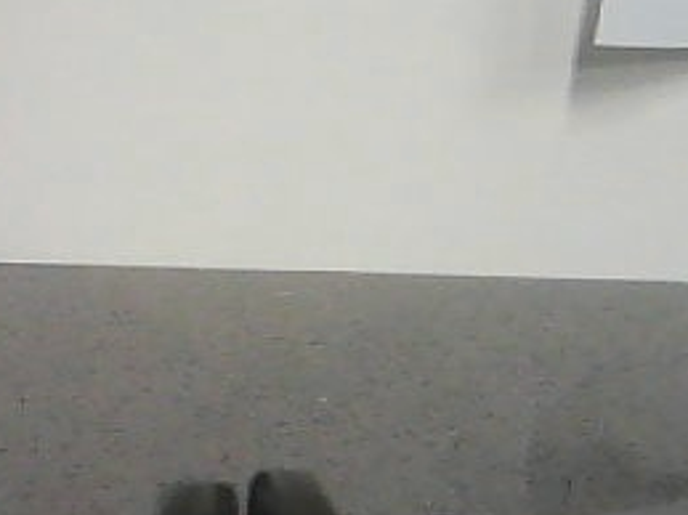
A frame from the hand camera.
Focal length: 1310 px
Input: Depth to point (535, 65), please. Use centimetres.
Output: About 63.3 cm.
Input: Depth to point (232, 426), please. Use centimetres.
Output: About 46.2 cm.
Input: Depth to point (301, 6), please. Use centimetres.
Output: About 61.3 cm.
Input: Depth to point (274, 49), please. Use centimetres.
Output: About 61.8 cm.
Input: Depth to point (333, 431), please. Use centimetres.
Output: About 46.5 cm.
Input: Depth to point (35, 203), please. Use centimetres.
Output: About 62.7 cm.
